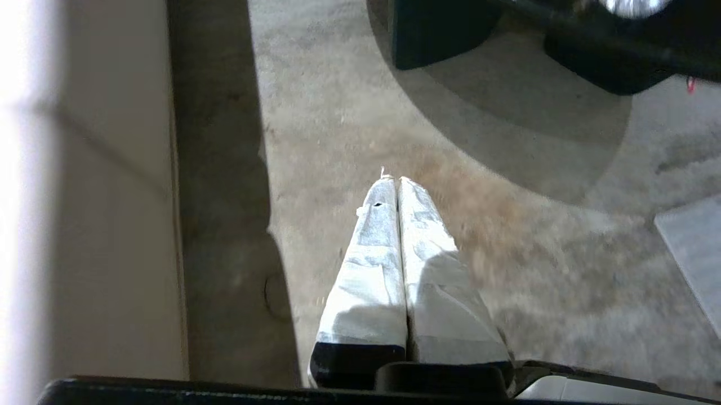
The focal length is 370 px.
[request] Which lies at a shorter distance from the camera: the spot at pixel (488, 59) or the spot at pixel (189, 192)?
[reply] The spot at pixel (189, 192).
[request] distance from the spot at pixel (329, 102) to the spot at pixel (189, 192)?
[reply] 331 mm.
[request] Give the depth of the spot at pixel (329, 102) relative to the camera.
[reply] 767 mm.
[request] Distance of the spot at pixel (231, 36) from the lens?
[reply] 795 mm.
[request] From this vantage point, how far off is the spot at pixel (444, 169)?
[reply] 743 mm.
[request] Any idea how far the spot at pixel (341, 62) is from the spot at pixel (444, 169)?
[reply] 327 mm.
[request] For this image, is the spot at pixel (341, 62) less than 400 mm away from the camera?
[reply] No.
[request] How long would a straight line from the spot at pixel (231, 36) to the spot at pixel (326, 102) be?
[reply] 264 mm.
